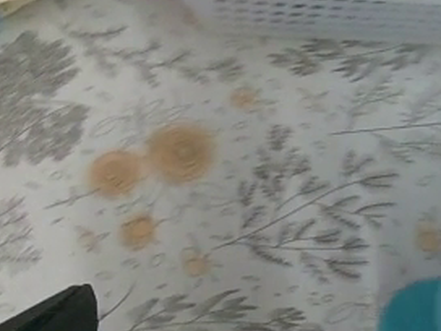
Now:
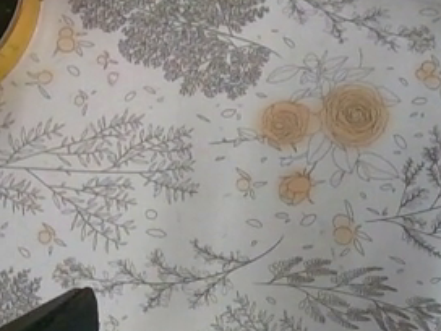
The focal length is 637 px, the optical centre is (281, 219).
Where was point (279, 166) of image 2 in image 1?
[118, 215]
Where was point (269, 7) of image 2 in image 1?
[80, 67]
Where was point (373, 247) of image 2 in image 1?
[225, 271]
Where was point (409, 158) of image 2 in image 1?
[241, 180]
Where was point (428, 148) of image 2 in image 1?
[258, 167]
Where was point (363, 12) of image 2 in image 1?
[171, 55]
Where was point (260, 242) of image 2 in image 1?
[113, 293]
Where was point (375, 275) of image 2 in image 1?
[232, 297]
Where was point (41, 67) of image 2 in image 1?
out of view
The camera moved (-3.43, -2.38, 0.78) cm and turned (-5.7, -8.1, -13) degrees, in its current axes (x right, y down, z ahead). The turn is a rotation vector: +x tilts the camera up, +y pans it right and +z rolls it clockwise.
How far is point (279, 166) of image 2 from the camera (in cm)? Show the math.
Match in image 1: (118, 215)
Lens distortion: small
With the camera's turn undone = (118, 215) rotated by (5.7, 8.1, 13) degrees = (222, 127)
Disparity in x = 222 − 279 = -57 px
Pixels from centre = 222 − 281 = -59 px
Depth = (focal length × move right − pixels from centre × move ahead) ÷ disparity = (637 × (-3.43) − (-59) × 0.78) ÷ (-57) = (-2184.91 − (-46.02)) ÷ (-57) = -2138.89 ÷ (-57) = 37.5 cm
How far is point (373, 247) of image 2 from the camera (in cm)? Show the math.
Match in image 1: (225, 271)
Lens distortion: small
With the camera's turn undone = (225, 271) rotated by (5.7, 8.1, 13) degrees = (312, 204)
Disparity in x = 312 − 373 = -61 px
Pixels from centre = 312 − 281 = 31 px
Depth = (focal length × move right − pixels from centre × move ahead) ÷ disparity = (637 × (-3.43) − 31 × 0.78) ÷ (-61) = (-2184.91 − 24.18) ÷ (-61) = -2209.09 ÷ (-61) = 36.2 cm
